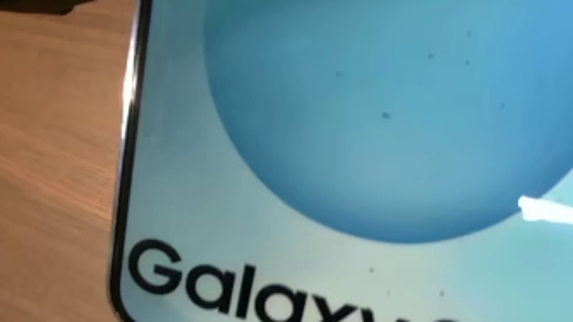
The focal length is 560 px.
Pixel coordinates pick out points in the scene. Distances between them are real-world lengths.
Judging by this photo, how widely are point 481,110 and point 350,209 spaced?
21 mm

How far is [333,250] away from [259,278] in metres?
0.012

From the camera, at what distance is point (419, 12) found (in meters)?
0.068

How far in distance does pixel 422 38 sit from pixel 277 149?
0.023 m

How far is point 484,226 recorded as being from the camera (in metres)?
0.071

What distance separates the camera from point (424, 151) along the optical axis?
0.234ft

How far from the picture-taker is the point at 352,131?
0.073 metres

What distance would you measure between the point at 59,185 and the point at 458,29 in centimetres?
38.1

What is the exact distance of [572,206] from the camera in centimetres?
6.8

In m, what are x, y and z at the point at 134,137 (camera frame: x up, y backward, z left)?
(0.003, -0.081, 0.022)

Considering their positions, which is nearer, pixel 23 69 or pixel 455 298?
pixel 455 298

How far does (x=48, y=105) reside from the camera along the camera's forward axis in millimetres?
434

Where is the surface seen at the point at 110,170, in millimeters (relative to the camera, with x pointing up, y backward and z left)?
(-7, -393, 122)

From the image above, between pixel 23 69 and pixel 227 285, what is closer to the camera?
pixel 227 285

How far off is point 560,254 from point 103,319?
12.99 inches

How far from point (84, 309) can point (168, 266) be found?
30.6cm

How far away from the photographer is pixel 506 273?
2.80 inches

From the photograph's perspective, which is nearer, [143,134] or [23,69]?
[143,134]

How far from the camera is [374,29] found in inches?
2.75

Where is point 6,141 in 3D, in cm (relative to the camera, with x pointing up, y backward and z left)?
(1.4, -43.2, 21.3)

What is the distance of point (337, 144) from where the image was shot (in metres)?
0.074
